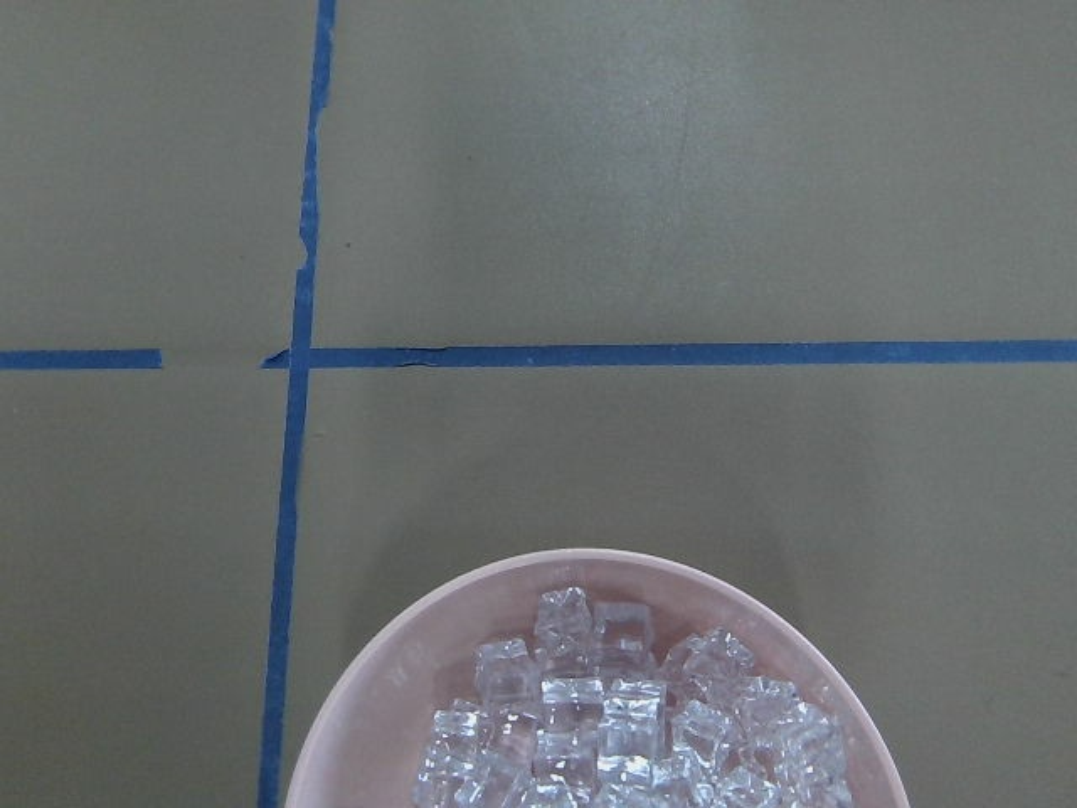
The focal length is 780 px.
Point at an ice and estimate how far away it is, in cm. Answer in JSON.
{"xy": [507, 674], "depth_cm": 31.7}
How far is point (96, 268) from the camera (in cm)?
40.4
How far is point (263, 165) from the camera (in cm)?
40.4
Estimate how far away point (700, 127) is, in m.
0.39
